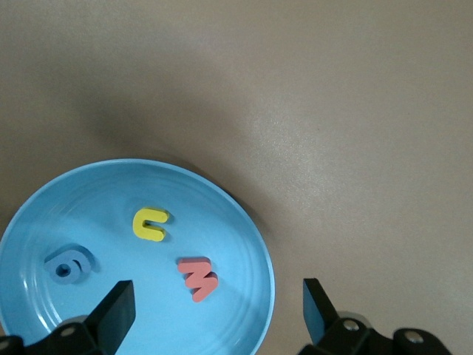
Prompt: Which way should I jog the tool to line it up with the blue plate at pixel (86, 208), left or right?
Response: Left.

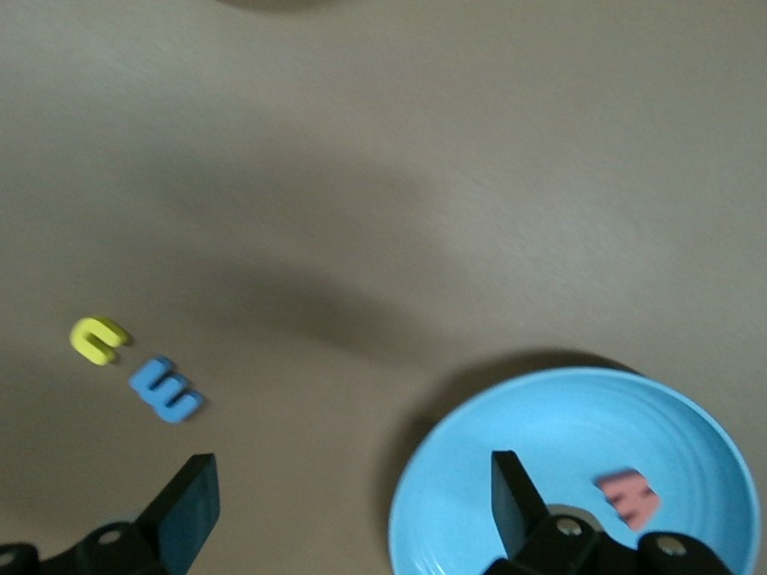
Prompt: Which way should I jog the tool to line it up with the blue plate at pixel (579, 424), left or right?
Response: Right.

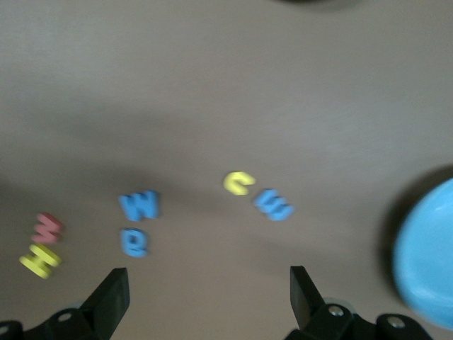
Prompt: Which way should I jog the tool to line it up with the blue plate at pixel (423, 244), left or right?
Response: Right.

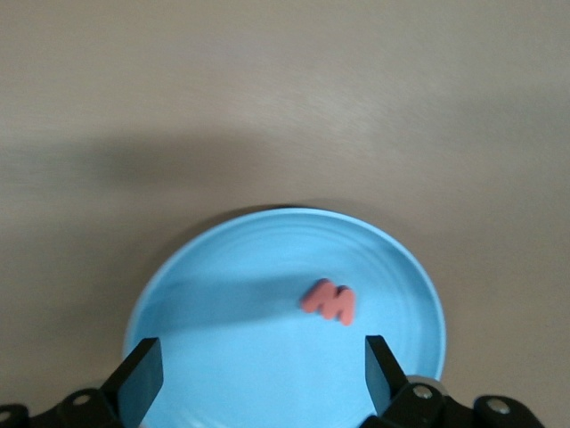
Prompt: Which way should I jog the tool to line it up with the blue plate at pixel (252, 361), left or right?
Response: Left.

